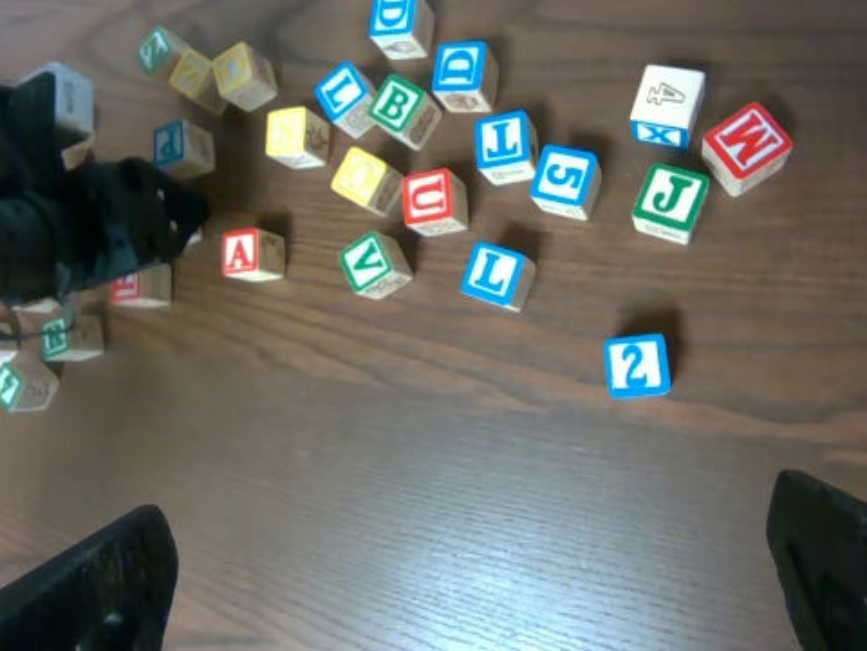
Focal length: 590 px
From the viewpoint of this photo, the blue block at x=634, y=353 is 11.6 in away.
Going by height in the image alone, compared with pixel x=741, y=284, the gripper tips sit lower.
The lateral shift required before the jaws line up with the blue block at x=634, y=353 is 3.6 in to the right.
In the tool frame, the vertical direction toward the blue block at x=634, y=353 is down.
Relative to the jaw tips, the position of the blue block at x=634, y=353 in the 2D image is higher.
